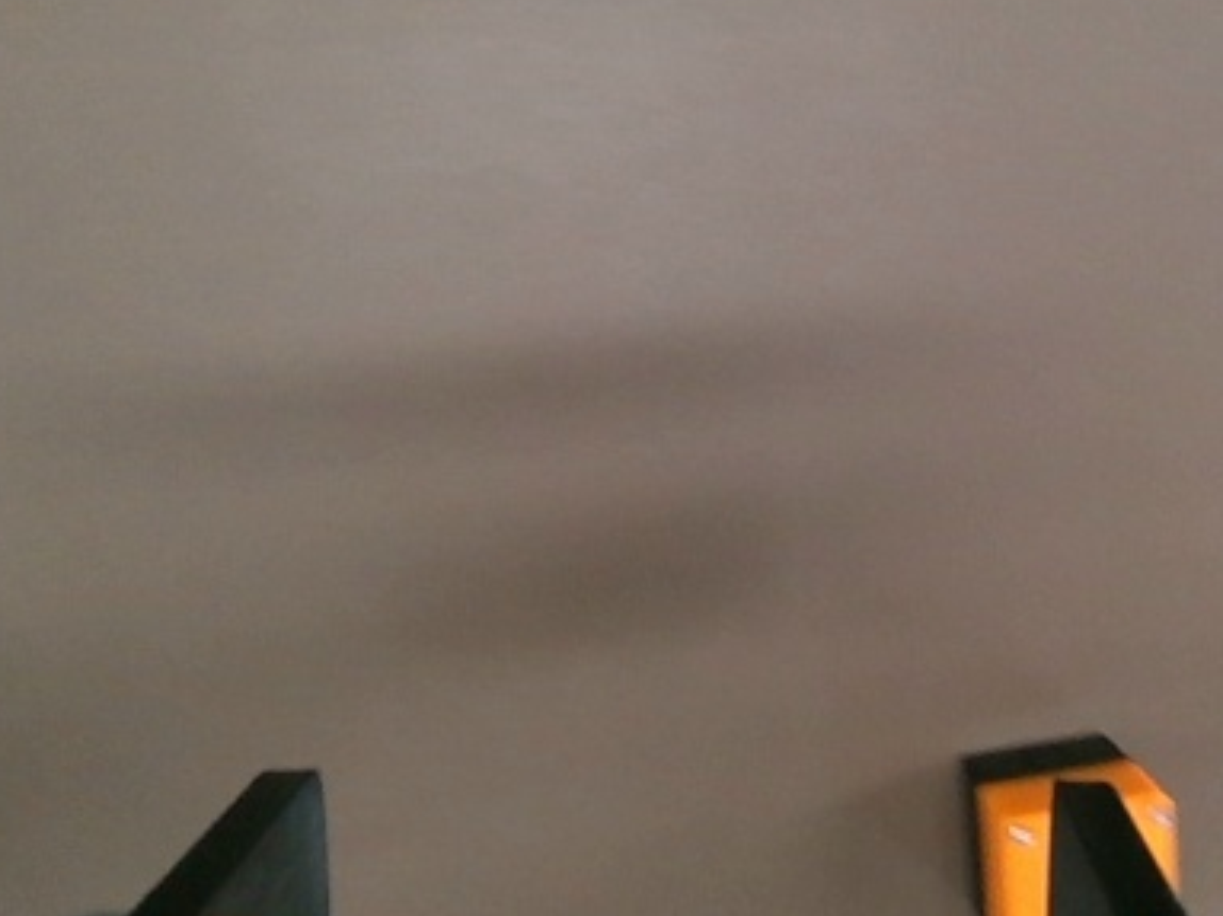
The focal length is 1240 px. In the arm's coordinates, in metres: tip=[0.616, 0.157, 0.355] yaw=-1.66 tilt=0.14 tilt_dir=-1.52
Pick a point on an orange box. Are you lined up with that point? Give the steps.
Orange box: at (1020, 856)
Spot straight below the gripper: (628, 425)
Offset right in the picture ≈ 0.153 m
Offset up in the picture ≈ -0.177 m
Picture right, in the arm's axes = (cos(yaw), sin(yaw)) = (cos(-1.66), sin(-1.66)) = (-0.089, -0.996)
Picture up, in the arm's axes = (-sin(yaw), cos(yaw)) = (0.996, -0.089)
Move = offset right × picture right + offset up × picture up = 0.153 × (-0.089, -0.996) + (-0.177) × (0.996, -0.089) = (-0.190, -0.137) m
Goal = tip + move = (0.616, 0.157) + (-0.190, -0.137) = (0.426, 0.020) m
Distance to move = √((-0.190)² + (-0.137)²) = 0.234 m
Lined up (within 0.02 m)? 0.234 ≥ 0.02, so no
